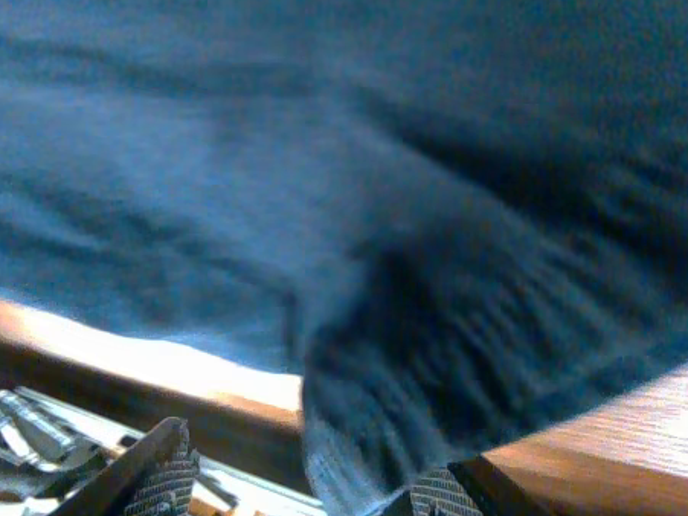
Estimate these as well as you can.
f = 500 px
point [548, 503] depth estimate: 5.7 in
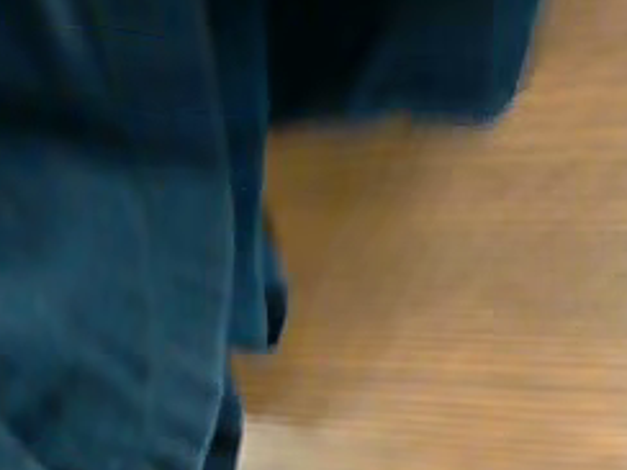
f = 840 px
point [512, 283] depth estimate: 5.7 in
